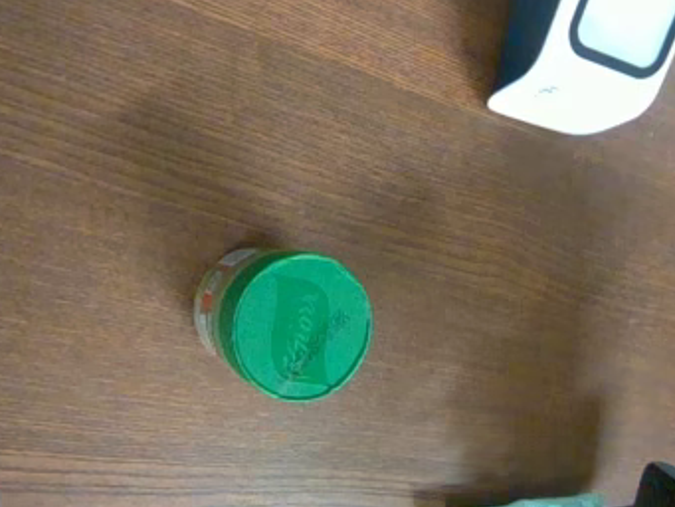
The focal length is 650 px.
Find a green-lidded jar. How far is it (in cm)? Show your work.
Pixel: (282, 298)
Opposite edges: (245, 379), (323, 255)
Size in the image = √((323 − 245)² + (379 − 255)²) = 146 px
Real size ≈ 6.3 cm
Distance = focal length × real size ÷ size in the image = 650 × 6.3 ÷ 146 = 28.0 cm
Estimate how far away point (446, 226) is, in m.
0.403
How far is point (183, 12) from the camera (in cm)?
33.2
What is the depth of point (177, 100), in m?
0.334
